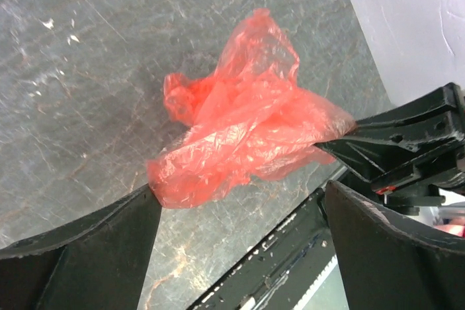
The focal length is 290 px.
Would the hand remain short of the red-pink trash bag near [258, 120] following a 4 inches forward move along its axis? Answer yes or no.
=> no
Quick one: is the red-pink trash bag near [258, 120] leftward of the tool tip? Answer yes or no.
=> no
